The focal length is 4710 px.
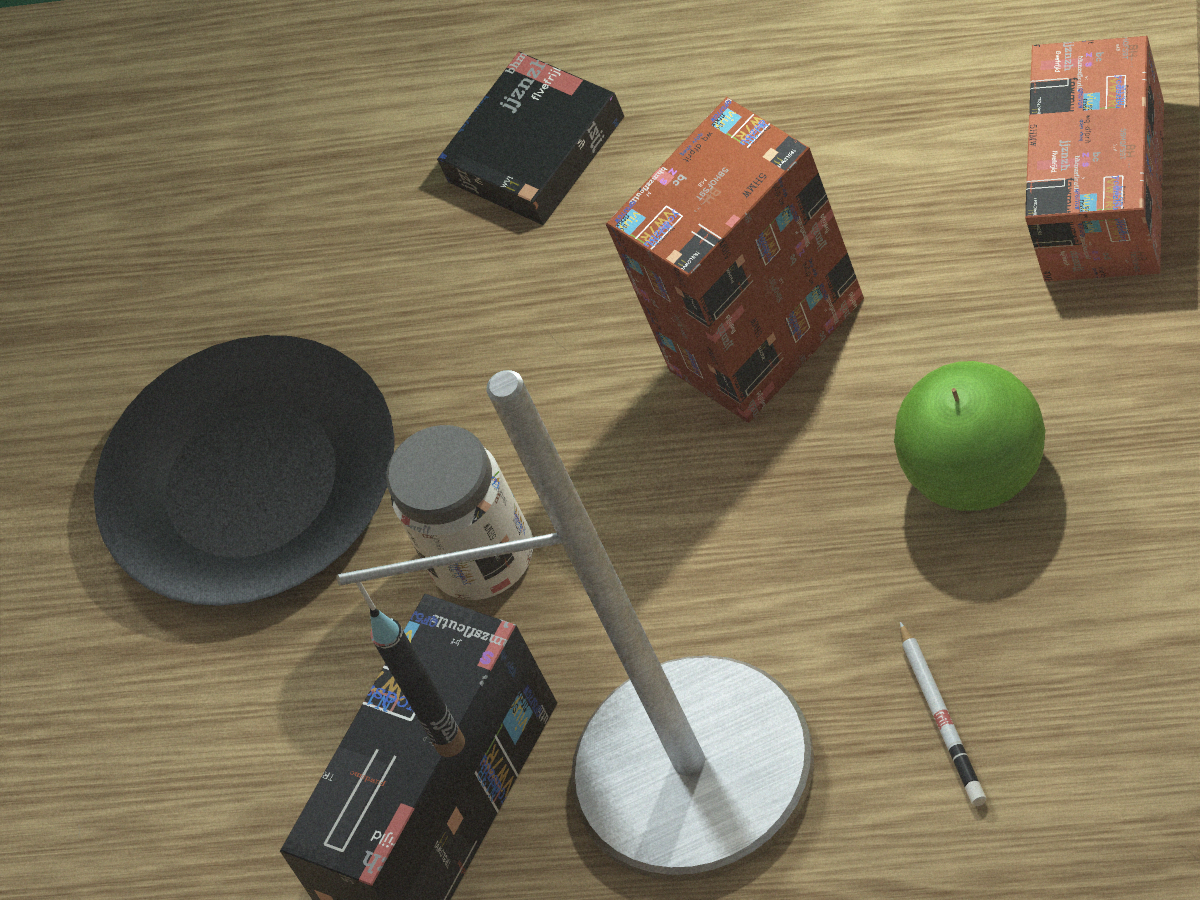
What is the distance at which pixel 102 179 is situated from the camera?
9.619 ft

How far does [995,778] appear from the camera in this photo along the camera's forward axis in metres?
2.560

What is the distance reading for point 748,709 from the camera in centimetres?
260.4

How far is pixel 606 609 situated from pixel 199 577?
386 millimetres

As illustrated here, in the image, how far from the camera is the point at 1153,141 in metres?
2.708

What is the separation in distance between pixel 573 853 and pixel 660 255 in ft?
1.094

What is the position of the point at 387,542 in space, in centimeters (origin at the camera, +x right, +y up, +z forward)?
(-12.3, -5.4, 273.8)

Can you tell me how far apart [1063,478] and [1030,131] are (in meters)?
0.204

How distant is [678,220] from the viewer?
8.569ft

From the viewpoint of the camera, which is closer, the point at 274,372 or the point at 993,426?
the point at 993,426

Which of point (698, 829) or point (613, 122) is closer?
point (698, 829)

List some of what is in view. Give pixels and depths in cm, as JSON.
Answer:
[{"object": "jar", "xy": [457, 509], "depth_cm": 262.0}]

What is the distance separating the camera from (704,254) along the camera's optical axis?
102.18 inches

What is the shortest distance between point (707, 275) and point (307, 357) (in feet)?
1.010

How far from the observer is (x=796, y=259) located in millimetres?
2666

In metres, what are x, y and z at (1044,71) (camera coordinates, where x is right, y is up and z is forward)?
(0.256, 0.218, 2.714)

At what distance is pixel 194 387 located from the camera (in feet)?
9.234
